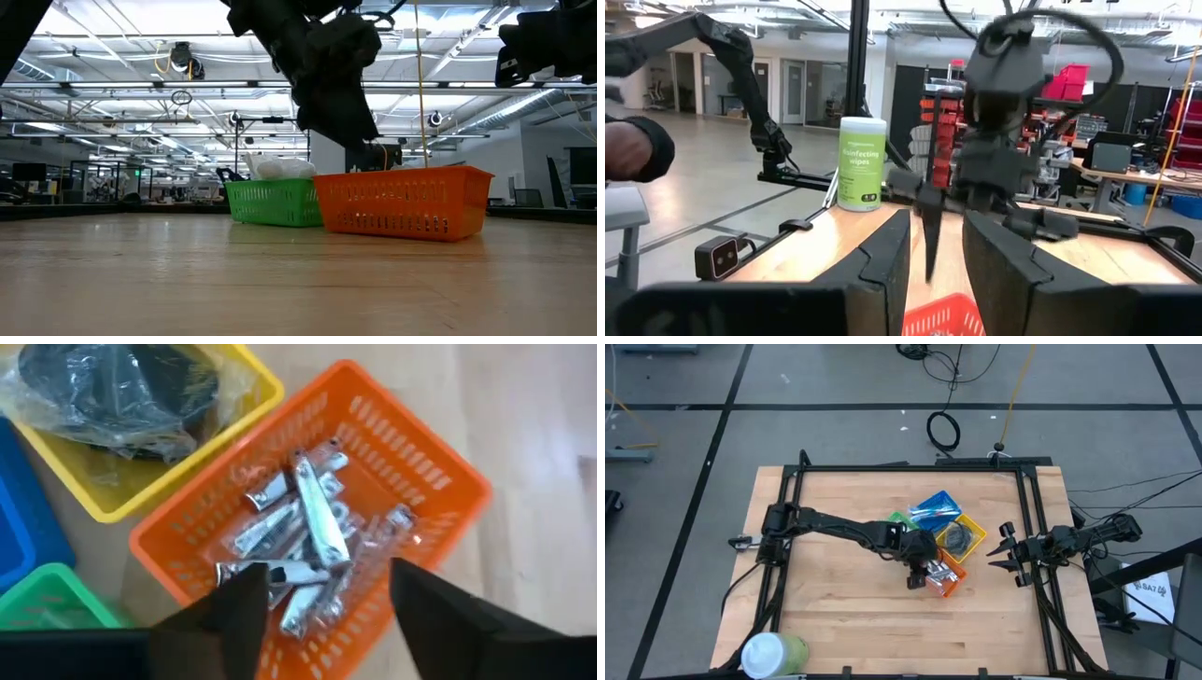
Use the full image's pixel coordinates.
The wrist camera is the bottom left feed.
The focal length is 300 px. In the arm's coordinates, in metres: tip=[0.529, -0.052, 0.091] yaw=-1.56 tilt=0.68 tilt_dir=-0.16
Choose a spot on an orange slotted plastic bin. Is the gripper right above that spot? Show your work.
Orange slotted plastic bin: pixel (439, 484)
Going straight down, the gripper lands at: (305, 584)
Offset right in the picture ≈ 0.079 m
Offset up in the picture ≈ 0.058 m
Picture right, in the arm's axes = (cos(yaw), sin(yaw)) = (cos(-1.56), sin(-1.56)) = (0.011, -1.000)
Picture up, in the arm's axes = (-sin(yaw), cos(yaw)) = (1.000, 0.011)
Move = offset right * picture right + offset up * picture up = 0.079 * (0.011, -1.000) + 0.058 * (1.000, 0.011) = (0.059, -0.078) m
Target = tip + move = (0.529, -0.052) + (0.059, -0.078) = (0.588, -0.130) m
Distance to move = sqrt(0.059^2 + (-0.078)^2) = 0.098 m
Lined up (within 0.02 m)? 0.098 >= 0.02, so no
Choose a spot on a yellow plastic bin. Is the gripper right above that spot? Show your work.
Yellow plastic bin: pixel (252, 386)
Going straight down, the gripper lands at: (305, 584)
Offset right in the picture ≈ -0.033 m
Offset up in the picture ≈ 0.102 m
Picture right, in the arm's axes = (cos(yaw), sin(yaw)) = (cos(-1.56), sin(-1.56)) = (0.011, -1.000)
Picture up, in the arm's axes = (-sin(yaw), cos(yaw)) = (1.000, 0.011)
Move = offset right * picture right + offset up * picture up = -0.033 * (0.011, -1.000) + 0.102 * (1.000, 0.011) = (0.102, 0.034) m
Target = tip + move = (0.529, -0.052) + (0.102, 0.034) = (0.631, -0.018) m
Distance to move = sqrt(0.102^2 + 0.034^2) = 0.108 m
Lined up (within 0.02 m)? 0.108 >= 0.02, so no
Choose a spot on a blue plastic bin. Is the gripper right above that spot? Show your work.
Blue plastic bin: pixel (18, 532)
Going straight down, the gripper lands at: (305, 584)
Offset right in the picture ≈ -0.127 m
Offset up in the picture ≈ 0.017 m
Picture right, in the arm's axes = (cos(yaw), sin(yaw)) = (cos(-1.56), sin(-1.56)) = (0.011, -1.000)
Picture up, in the arm's axes = (-sin(yaw), cos(yaw)) = (1.000, 0.011)
Move = offset right * picture right + offset up * picture up = -0.127 * (0.011, -1.000) + 0.017 * (1.000, 0.011) = (0.016, 0.127) m
Target = tip + move = (0.529, -0.052) + (0.016, 0.127) = (0.545, 0.075) m
Distance to move = sqrt(0.016^2 + 0.127^2) = 0.128 m
Lined up (within 0.02 m)? 0.128 >= 0.02, so no
